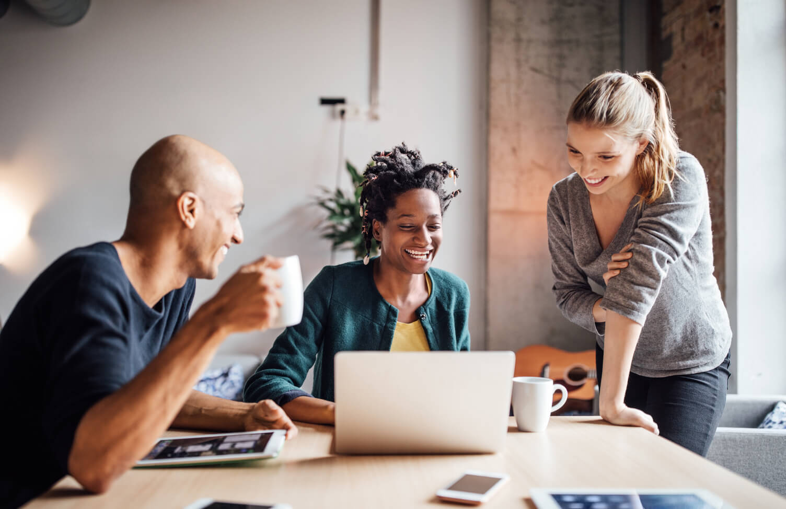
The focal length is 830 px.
| the tablet on table @ (215, 449) actual length (meters) | 0.23 |
| longest side of the silver laptop @ (422, 401) (meters) | 0.27 |
